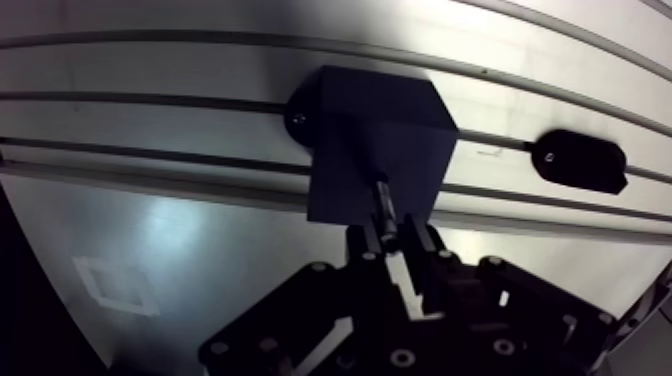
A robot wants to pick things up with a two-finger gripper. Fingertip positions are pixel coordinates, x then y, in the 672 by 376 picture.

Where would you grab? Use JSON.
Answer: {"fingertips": [[583, 199], [622, 126]]}

